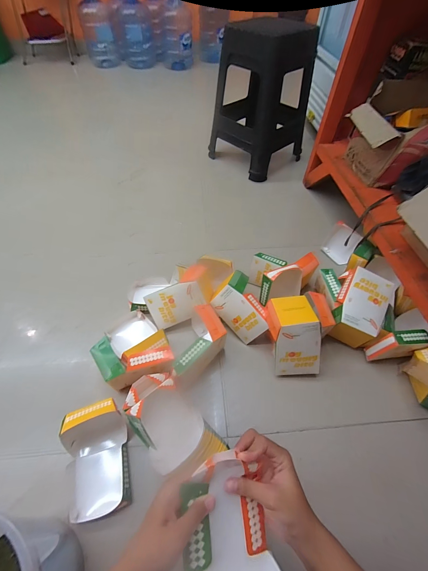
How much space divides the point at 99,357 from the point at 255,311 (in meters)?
0.39

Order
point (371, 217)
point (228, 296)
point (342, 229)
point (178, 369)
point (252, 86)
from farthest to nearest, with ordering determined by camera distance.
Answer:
point (252, 86), point (342, 229), point (371, 217), point (228, 296), point (178, 369)

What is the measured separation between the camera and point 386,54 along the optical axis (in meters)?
0.90

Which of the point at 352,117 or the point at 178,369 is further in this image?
the point at 352,117

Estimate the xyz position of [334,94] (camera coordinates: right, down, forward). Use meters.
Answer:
(0.443, -0.700, 0.956)

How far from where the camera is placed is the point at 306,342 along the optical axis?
0.61m

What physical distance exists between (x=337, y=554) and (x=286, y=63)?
4.331ft

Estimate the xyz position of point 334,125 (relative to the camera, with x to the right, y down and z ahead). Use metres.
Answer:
(0.474, -0.634, 1.027)

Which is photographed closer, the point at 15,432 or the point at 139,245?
the point at 15,432

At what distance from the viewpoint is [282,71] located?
976 millimetres

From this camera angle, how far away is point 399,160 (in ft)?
2.61

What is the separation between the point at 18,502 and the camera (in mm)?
523

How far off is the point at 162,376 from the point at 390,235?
2.368 feet

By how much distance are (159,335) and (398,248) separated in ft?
2.23

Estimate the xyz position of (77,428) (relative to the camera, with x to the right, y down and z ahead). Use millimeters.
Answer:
(-296, 310, 565)

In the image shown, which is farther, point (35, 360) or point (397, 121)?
point (397, 121)

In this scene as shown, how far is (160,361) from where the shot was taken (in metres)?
0.59

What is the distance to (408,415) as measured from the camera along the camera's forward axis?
635 millimetres

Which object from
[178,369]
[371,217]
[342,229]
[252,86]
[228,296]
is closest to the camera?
[178,369]

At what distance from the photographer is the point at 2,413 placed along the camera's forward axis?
63.1 centimetres

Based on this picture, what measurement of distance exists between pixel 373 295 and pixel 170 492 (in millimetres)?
617

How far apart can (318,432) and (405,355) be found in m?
0.30

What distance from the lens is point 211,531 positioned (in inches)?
12.49
